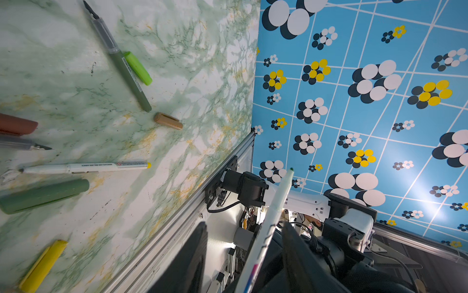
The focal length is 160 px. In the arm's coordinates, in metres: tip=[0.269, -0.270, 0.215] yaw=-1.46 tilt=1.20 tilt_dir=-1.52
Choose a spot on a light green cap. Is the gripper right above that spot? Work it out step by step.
Light green cap: pixel (132, 60)
Going straight down, the gripper lands at: (46, 153)
Error right in the image ≈ 0.105 m
Error up in the image ≈ 0.065 m
Image right, in the arm's axes = (cos(yaw), sin(yaw)) = (cos(-1.46), sin(-1.46)) = (0.111, -0.994)
Image up, in the arm's axes = (-sin(yaw), cos(yaw)) = (0.994, 0.111)
Move = error right × image right + error up × image up = 0.105 × (0.111, -0.994) + 0.065 × (0.994, 0.111) = (0.076, -0.097) m
Target = tip + move = (0.269, -0.270) + (0.076, -0.097) = (0.345, -0.367) m
Distance to move = √(0.076² + (-0.097)²) = 0.123 m
Lined up (within 0.02 m)? 0.123 ≥ 0.02, so no
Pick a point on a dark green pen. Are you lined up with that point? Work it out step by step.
Dark green pen: pixel (117, 57)
Going straight down, the gripper lands at: (46, 153)
Error right in the image ≈ 0.088 m
Error up in the image ≈ 0.070 m
Image right, in the arm's axes = (cos(yaw), sin(yaw)) = (cos(-1.46), sin(-1.46)) = (0.111, -0.994)
Image up, in the arm's axes = (-sin(yaw), cos(yaw)) = (0.994, 0.111)
Move = error right × image right + error up × image up = 0.088 × (0.111, -0.994) + 0.070 × (0.994, 0.111) = (0.079, -0.080) m
Target = tip + move = (0.269, -0.270) + (0.079, -0.080) = (0.348, -0.350) m
Distance to move = √(0.079² + (-0.080)²) = 0.112 m
Lined up (within 0.02 m)? 0.112 ≥ 0.02, so no
